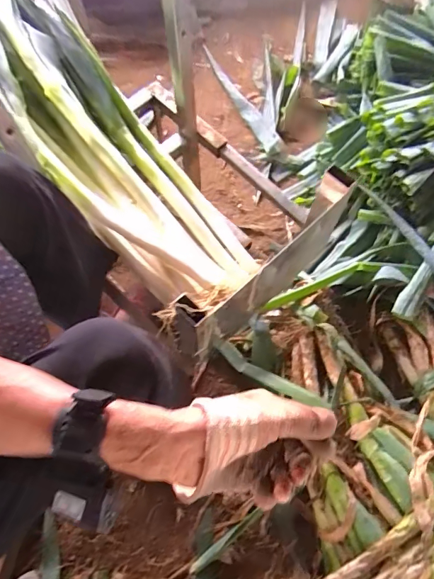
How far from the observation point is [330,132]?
0.964 m

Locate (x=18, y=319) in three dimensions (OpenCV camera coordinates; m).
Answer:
(-0.236, 0.039, 0.482)

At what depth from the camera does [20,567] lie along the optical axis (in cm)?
60.6

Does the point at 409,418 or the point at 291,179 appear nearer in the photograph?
the point at 409,418

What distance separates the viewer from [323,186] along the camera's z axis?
70.2cm

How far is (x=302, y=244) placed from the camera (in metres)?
0.602

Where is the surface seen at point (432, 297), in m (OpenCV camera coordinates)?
(0.412, 0.019, 0.755)

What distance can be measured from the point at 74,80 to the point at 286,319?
22.11 inches

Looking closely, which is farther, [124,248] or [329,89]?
[329,89]

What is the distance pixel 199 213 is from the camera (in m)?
0.699

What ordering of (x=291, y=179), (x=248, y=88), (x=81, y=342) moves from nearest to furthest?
(x=81, y=342) < (x=291, y=179) < (x=248, y=88)

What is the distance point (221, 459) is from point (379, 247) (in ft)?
2.149

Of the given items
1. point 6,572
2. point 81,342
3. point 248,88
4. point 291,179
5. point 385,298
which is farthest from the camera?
point 248,88

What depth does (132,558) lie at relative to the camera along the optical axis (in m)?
0.619

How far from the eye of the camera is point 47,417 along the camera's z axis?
0.283m

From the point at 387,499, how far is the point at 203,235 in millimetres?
517

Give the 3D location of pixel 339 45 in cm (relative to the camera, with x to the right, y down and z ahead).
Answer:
(30.7, -58.8, 110.5)

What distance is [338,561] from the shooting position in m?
0.551

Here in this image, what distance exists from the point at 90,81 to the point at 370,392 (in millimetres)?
725

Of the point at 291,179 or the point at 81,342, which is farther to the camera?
the point at 291,179

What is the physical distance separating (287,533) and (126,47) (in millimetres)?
1195

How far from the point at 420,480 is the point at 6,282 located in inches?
24.16

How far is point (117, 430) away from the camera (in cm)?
27.4
